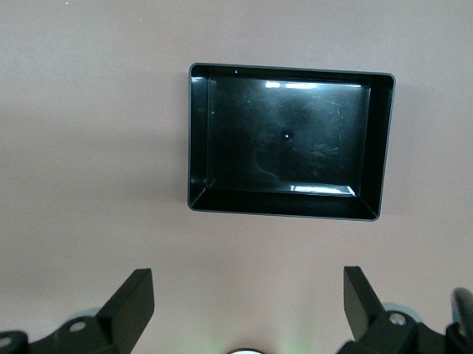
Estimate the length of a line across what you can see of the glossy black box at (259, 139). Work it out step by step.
True span: about 32.8 cm
Edges: (189, 136), (386, 147)
Apparent span = sqrt((386 - 189)^2 + (147 - 136)^2) = 197 px
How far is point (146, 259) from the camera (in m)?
0.67
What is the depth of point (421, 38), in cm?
57.4
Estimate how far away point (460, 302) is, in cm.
12.6
